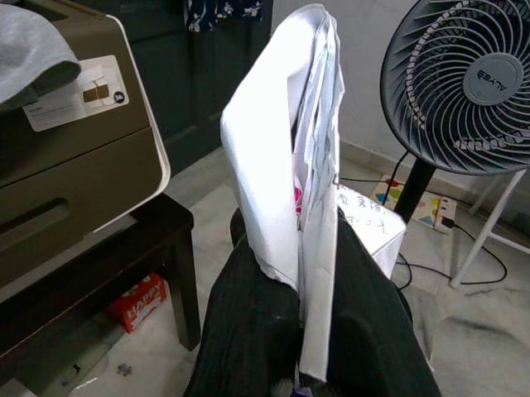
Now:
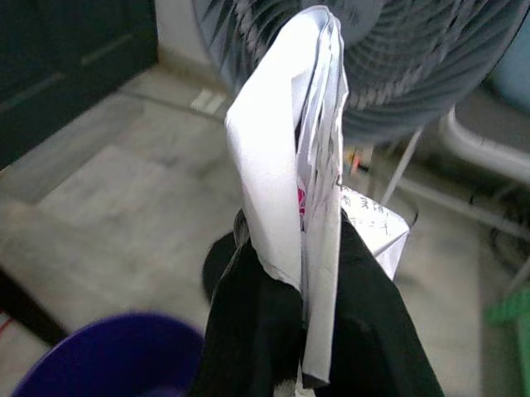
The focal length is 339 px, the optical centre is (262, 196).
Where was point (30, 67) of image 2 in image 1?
[178, 120]
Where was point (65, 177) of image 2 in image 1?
[188, 207]
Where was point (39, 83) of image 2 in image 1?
[180, 132]
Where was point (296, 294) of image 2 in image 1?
on the gripper
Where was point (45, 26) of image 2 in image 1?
[194, 91]
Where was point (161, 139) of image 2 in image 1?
hidden
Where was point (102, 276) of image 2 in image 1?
hidden
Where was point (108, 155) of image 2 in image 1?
[222, 193]
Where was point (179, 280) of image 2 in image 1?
hidden
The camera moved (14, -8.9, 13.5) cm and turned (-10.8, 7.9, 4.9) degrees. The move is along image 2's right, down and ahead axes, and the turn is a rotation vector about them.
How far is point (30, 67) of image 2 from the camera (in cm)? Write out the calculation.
Same point in image 1: (178, 120)
Lens distortion: small
With the camera's turn undone = (178, 120) rotated by (10.8, -7.9, -4.9) degrees = (109, 54)
Disparity in x = 109 - 30 = 79 px
Pixels from centre = 109 - 262 = -153 px
Depth = (focal length * move right - pixels from centre * move ahead) / disparity = (339 * 14 - (-153) * 13.5) / 79 = (4746 - (-2065.5)) / 79 = 6811.5 / 79 = 86.2 cm
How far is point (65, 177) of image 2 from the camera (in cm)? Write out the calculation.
Same point in image 1: (188, 207)
Lens distortion: small
With the camera's turn undone = (188, 207) rotated by (10.8, -7.9, -4.9) degrees = (135, 151)
Disparity in x = 135 - 65 = 70 px
Pixels from centre = 135 - 262 = -127 px
Depth = (focal length * move right - pixels from centre * move ahead) / disparity = (339 * 14 - (-127) * 13.5) / 70 = (4746 - (-1714.5)) / 70 = 6460.5 / 70 = 92.3 cm
